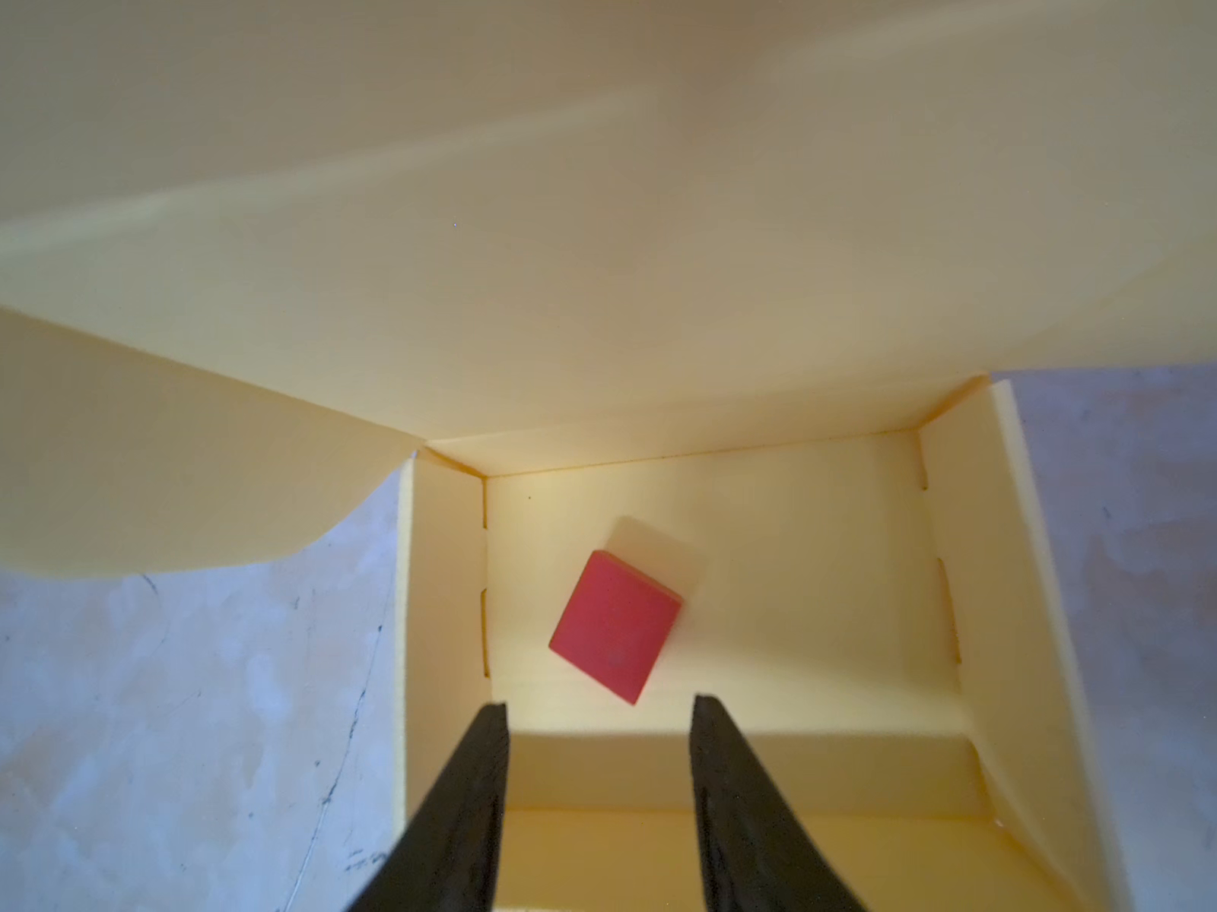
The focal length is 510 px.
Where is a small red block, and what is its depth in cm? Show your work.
Position in the image: (611, 631)
Edge pixels: (568, 604), (661, 648)
Size in the image = sqrt((661 - 568)^2 + (648 - 604)^2) = 103 px
Real size ≈ 3.0 cm
Depth = focal length * real size / size in the image = 510 * 3.0 / 103 = 14.9 cm
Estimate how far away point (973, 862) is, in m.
0.13
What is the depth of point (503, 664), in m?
0.17
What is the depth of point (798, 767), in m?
0.15
